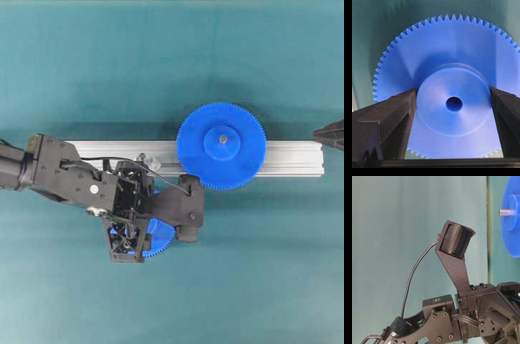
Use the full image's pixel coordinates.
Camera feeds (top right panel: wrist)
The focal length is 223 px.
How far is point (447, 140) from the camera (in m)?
0.18
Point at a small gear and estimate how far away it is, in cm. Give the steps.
Location: (453, 104)
Edge pixels: (413, 24), (498, 148)
Apparent size = √((498 − 413)² + (148 − 24)²) = 150 px
Actual size ≈ 11.6 cm
Distance from the camera = focal length × actual size / apparent size = 223 × 11.6 / 150 = 17.2 cm
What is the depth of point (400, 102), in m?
0.13
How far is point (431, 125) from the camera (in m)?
0.17
